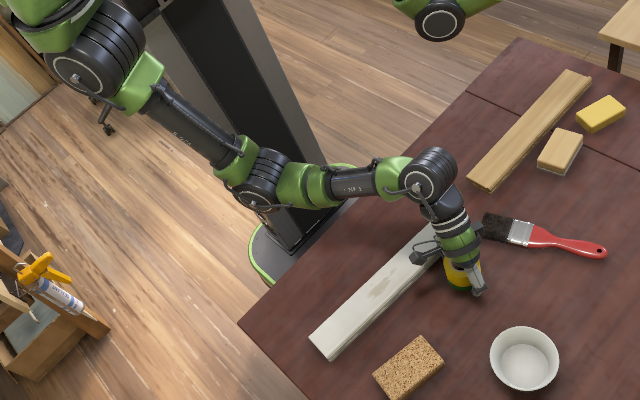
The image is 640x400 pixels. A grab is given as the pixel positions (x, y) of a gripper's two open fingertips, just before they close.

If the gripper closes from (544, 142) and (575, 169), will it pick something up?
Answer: Yes

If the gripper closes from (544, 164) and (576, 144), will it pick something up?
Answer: No

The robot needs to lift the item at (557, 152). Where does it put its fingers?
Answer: [[542, 146], [578, 164]]

